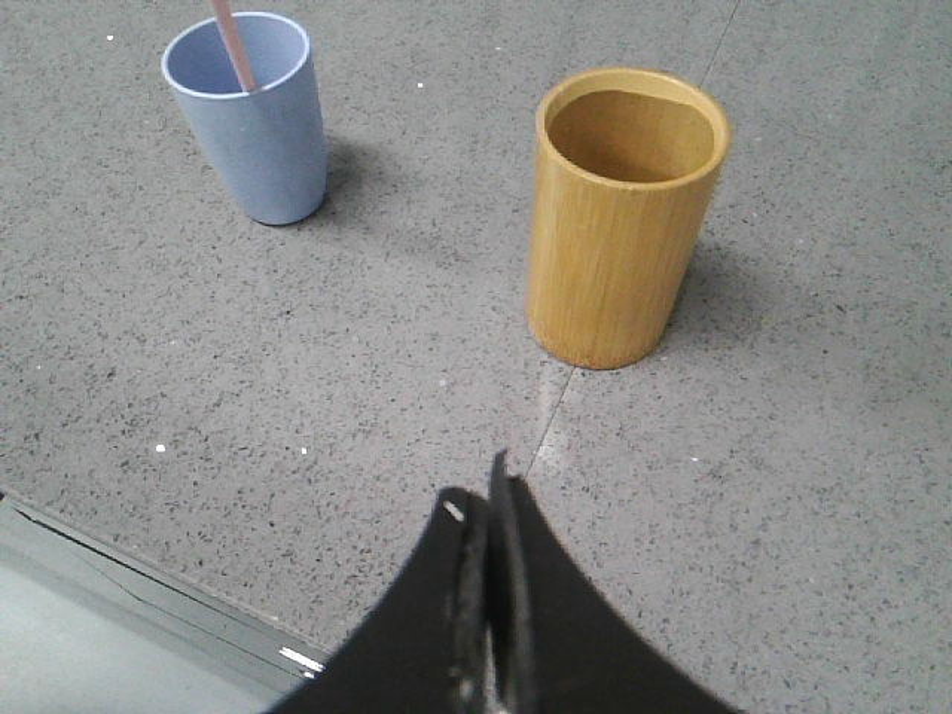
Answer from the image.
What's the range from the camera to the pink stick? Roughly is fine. 345 millimeters.
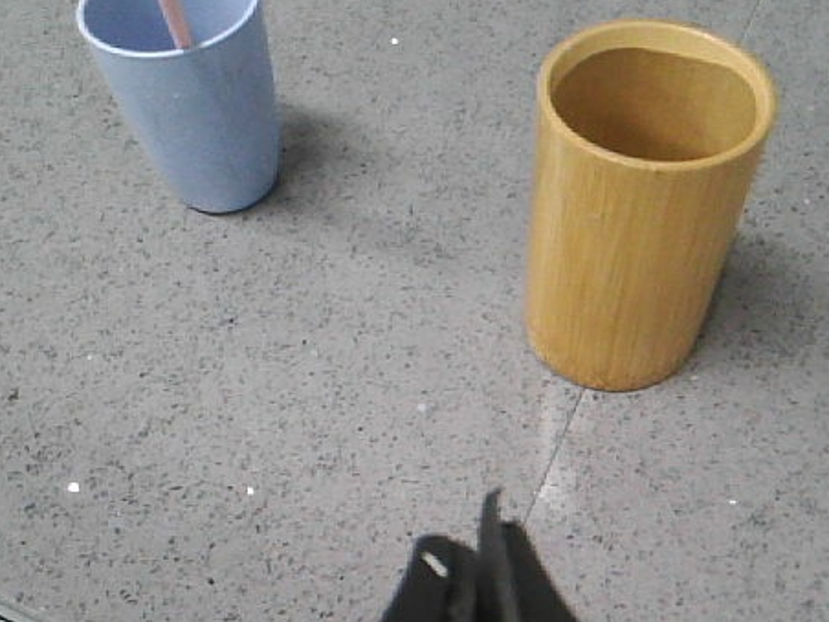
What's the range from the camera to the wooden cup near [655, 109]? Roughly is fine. 357 millimeters.
